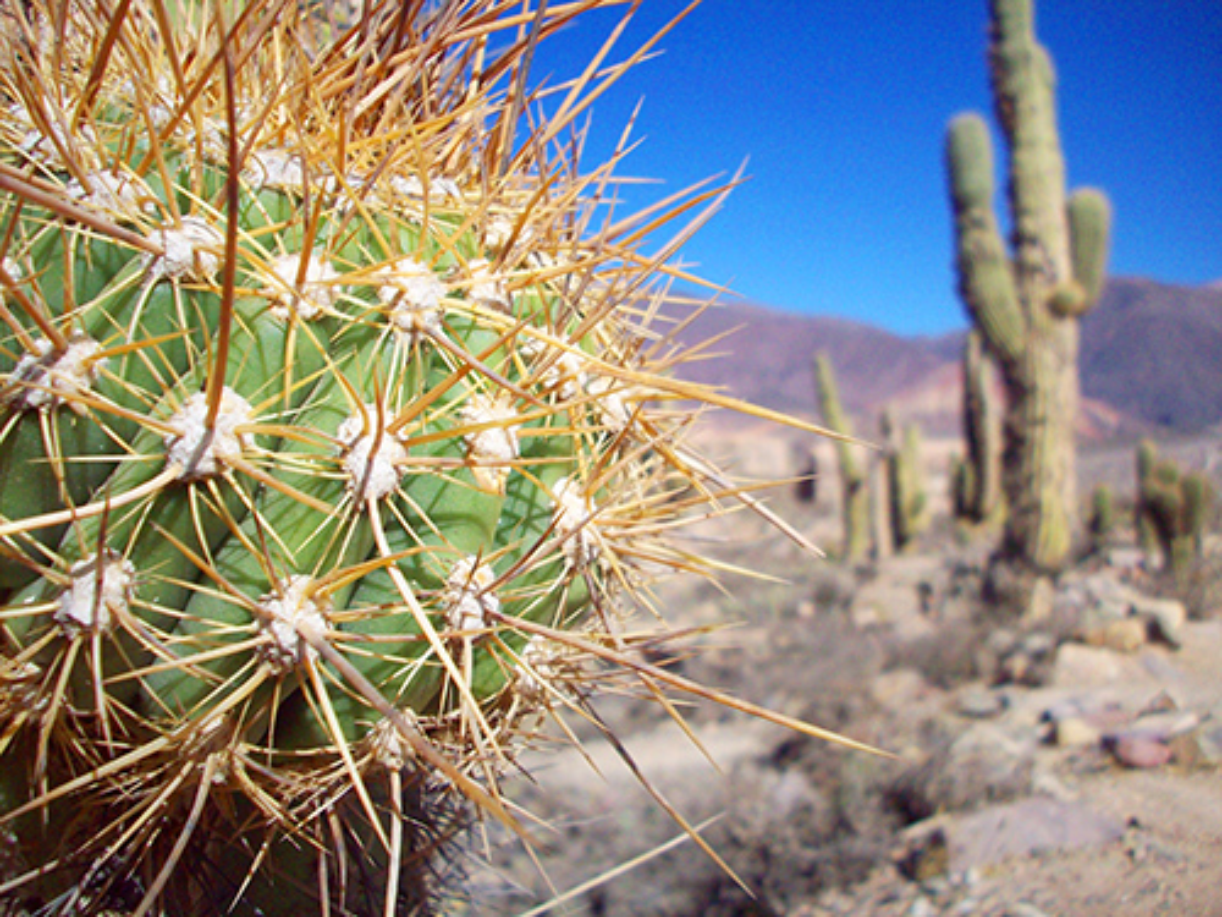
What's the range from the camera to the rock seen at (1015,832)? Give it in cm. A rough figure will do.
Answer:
approximately 368cm
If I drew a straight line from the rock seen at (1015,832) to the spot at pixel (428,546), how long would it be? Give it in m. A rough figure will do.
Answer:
approximately 2.43m
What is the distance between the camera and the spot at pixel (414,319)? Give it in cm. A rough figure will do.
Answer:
approximately 231cm
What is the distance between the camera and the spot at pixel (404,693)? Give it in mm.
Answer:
approximately 2330mm
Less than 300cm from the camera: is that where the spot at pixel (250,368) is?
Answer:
yes
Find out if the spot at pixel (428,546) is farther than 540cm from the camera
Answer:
no
